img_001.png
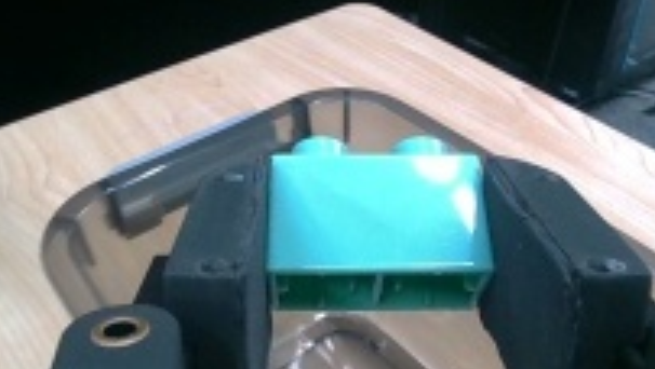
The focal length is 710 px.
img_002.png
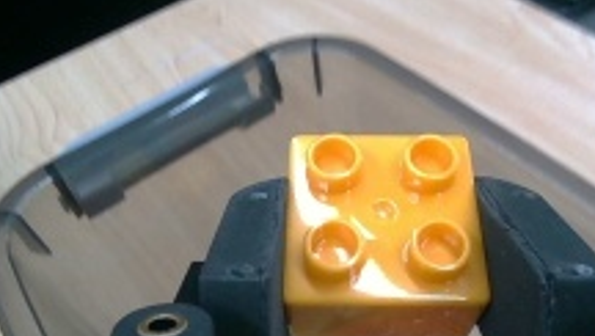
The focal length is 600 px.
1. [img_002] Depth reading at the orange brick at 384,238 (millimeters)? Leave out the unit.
95
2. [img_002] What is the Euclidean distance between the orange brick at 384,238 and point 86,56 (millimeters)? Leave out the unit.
451
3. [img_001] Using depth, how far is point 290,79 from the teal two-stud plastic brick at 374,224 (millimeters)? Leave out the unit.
486
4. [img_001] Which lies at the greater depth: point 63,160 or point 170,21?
point 170,21
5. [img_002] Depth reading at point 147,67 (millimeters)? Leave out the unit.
474
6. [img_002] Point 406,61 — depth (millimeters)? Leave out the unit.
441
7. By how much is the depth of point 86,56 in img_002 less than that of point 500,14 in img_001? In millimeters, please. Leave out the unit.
1085
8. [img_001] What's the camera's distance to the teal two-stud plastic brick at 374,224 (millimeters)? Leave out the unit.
101
